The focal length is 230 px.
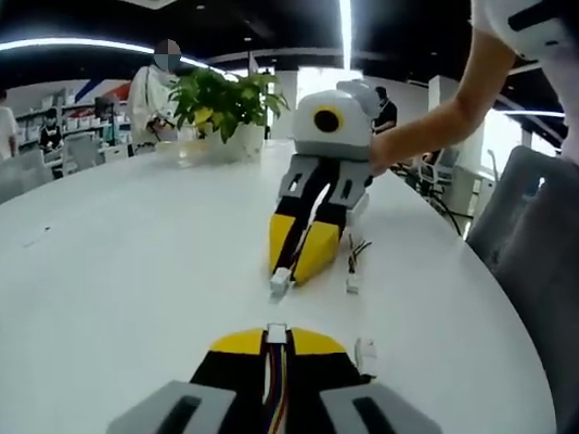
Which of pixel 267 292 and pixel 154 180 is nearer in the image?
pixel 267 292

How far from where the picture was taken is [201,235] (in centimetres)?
23.3

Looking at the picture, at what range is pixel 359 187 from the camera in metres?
0.19

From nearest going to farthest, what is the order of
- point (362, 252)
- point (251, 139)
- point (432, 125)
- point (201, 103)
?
point (362, 252), point (432, 125), point (201, 103), point (251, 139)

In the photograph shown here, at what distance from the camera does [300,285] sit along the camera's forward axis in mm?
170

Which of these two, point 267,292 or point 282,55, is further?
point 282,55

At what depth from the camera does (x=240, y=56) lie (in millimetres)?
4130

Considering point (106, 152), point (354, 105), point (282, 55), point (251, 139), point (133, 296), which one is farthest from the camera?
point (282, 55)

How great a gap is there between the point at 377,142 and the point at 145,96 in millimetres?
1423

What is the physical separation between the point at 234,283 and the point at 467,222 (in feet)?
12.01

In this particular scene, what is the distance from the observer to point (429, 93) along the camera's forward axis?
12.298ft

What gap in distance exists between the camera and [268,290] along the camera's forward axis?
6.38 inches

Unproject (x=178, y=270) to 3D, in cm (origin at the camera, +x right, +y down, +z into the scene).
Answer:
(-9.3, 4.5, 17.2)

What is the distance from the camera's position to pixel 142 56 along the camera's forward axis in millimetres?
3251

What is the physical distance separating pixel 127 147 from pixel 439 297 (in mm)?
3307

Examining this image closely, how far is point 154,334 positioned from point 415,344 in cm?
16.3

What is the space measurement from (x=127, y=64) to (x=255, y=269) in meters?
5.96

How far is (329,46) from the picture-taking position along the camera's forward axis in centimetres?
354.8

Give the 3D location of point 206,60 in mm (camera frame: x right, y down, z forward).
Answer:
(-1909, -3735, 4222)

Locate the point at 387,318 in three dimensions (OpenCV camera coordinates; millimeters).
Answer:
(69, 70, 138)

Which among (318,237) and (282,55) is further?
(282,55)

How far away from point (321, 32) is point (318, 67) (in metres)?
1.46

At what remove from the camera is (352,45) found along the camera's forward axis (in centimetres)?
327.5
